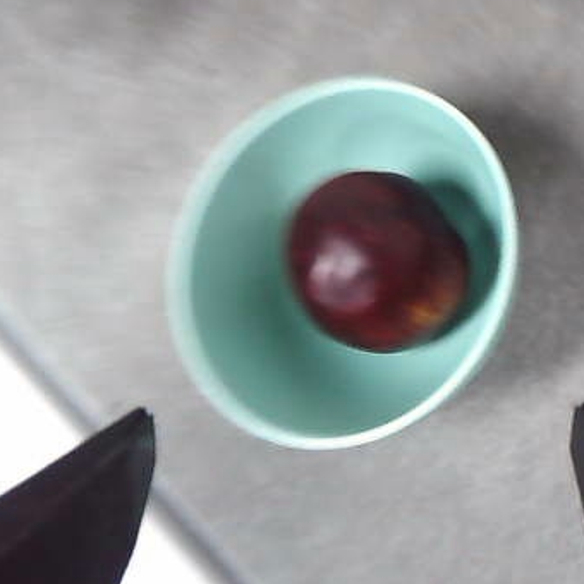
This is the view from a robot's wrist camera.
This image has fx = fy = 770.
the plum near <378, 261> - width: 2.1 inches
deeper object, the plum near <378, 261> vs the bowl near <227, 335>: the bowl
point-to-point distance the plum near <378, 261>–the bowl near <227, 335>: 2.7 inches
